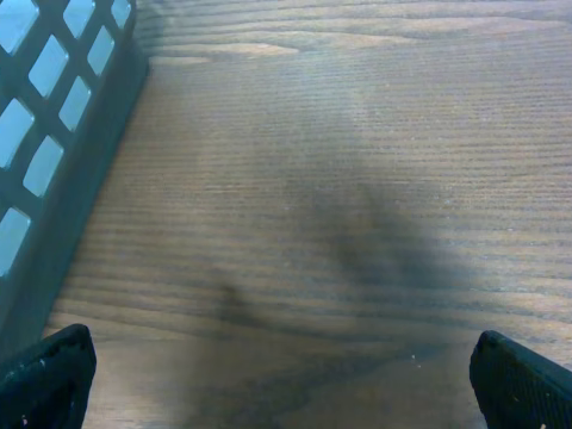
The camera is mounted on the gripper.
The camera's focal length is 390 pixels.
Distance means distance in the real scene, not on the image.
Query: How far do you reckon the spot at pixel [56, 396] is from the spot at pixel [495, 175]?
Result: 19.6 cm
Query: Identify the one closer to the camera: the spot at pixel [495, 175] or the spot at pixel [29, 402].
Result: the spot at pixel [29, 402]
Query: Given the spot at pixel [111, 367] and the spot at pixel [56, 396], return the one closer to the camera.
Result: the spot at pixel [56, 396]
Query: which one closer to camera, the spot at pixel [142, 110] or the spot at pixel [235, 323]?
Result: the spot at pixel [235, 323]
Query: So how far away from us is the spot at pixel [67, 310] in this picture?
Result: 19.0 cm
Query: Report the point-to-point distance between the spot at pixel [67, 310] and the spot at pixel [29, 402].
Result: 12.8 cm
